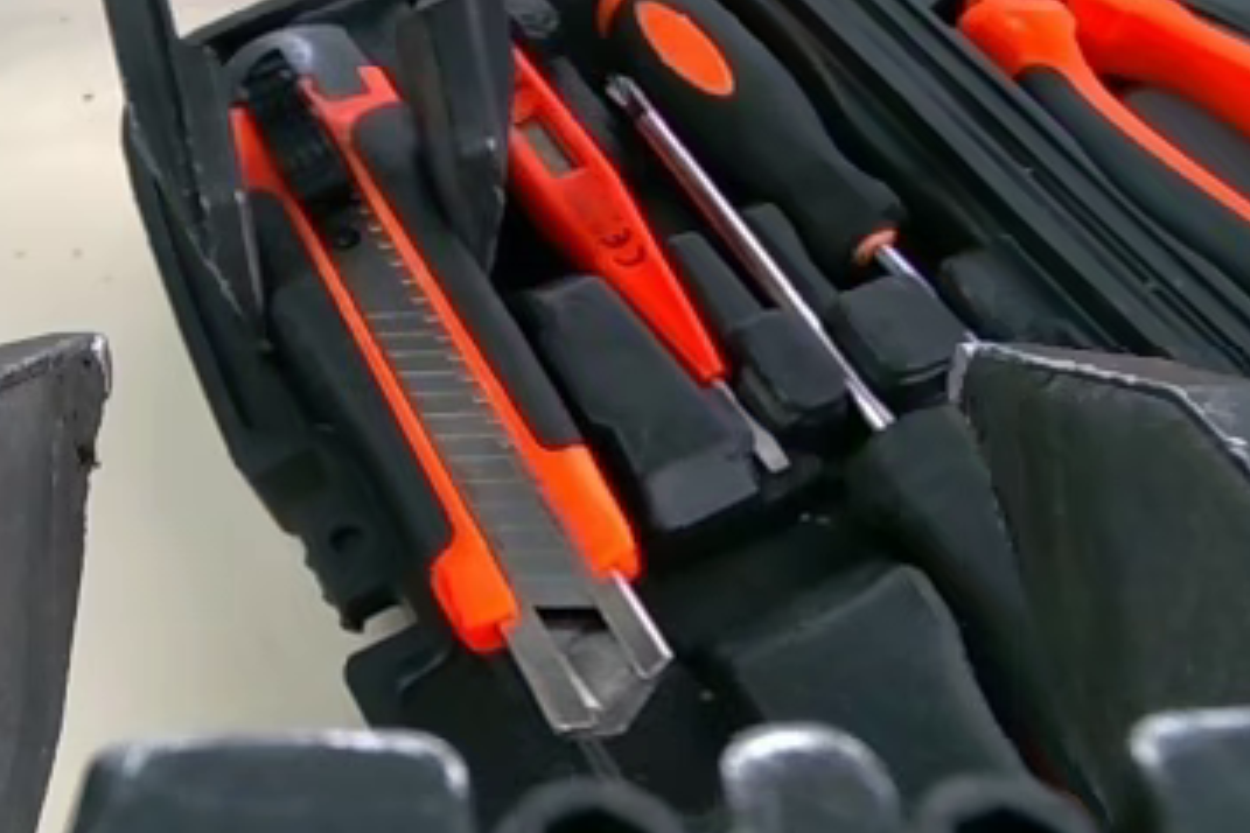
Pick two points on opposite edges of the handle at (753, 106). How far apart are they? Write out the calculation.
Real size ≈ 2.3 cm
Opposite edges: (700, 154), (789, 75)
Apparent size = √((789 − 700)² + (154 − 75)²) = 119 px
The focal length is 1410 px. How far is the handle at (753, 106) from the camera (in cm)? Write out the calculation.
Depth = focal length × real size / apparent size = 1410 × 2.3 / 119 = 27.3 cm
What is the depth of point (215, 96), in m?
0.223
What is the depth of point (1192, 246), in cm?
24.1
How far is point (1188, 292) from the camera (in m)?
0.233
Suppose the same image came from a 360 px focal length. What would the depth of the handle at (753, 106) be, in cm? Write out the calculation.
Depth = focal length × real size / apparent size = 360 × 2.3 / 119 = 7.0 cm
